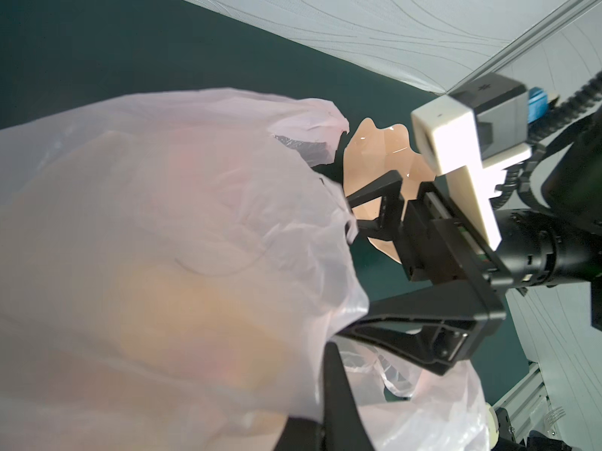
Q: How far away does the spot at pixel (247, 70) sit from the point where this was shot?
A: 41.0 centimetres.
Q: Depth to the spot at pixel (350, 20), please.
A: 47.0 centimetres.
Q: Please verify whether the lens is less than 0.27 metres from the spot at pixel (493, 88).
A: Yep.
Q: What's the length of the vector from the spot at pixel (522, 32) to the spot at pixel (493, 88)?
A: 69.2 centimetres.
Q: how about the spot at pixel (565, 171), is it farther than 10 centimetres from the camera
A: Yep.
